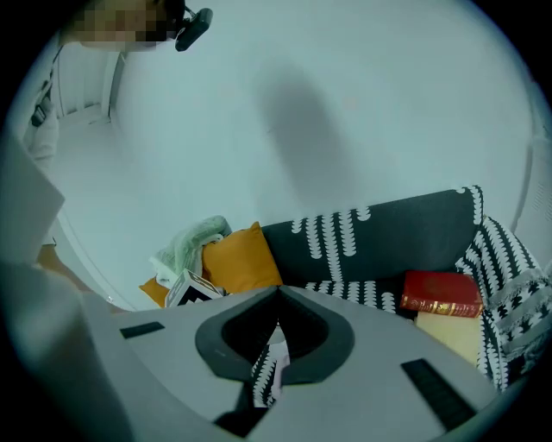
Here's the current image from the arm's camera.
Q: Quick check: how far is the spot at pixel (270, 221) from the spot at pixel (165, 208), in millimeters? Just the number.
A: 1036
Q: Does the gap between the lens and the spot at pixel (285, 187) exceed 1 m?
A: no
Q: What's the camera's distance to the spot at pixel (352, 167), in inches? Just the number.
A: 14.9
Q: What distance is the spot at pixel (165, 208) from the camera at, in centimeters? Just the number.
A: 96.2
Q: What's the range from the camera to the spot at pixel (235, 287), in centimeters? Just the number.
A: 63.4
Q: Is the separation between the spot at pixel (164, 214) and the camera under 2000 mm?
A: yes
